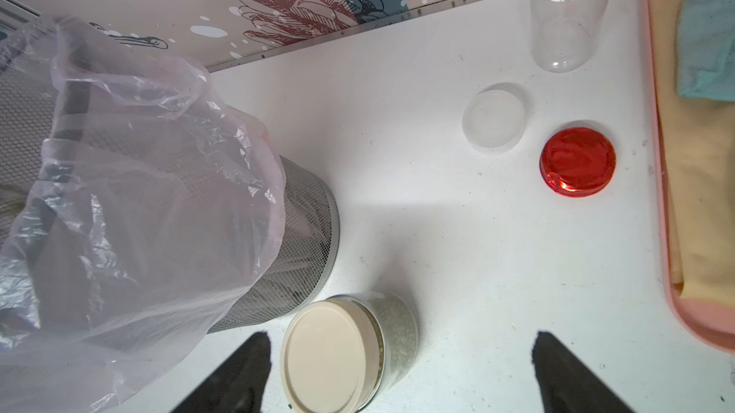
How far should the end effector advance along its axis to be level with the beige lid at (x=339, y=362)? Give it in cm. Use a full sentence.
The forward distance from the fingertips along the tool axis to the beige lid at (x=339, y=362) is 8.1 centimeters.
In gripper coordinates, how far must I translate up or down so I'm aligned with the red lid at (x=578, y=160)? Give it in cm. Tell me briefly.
You'd move 3.0 centimeters down.
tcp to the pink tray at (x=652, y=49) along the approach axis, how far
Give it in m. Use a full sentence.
The forward offset of the pink tray at (x=652, y=49) from the gripper's fingertips along the approach axis is 0.250 meters.
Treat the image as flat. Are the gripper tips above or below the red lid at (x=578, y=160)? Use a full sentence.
In the image, the gripper tips are below the red lid at (x=578, y=160).
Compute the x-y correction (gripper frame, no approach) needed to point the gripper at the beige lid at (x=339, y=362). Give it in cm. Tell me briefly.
You'd move 4.5 centimeters left and 12.9 centimeters down.
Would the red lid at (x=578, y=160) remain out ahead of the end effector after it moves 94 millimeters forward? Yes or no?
Yes.
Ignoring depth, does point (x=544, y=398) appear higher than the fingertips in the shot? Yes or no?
No.
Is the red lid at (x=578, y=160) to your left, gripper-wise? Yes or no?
No.
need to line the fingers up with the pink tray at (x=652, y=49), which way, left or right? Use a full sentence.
To bring the tool in line with the pink tray at (x=652, y=49), nudge it right.
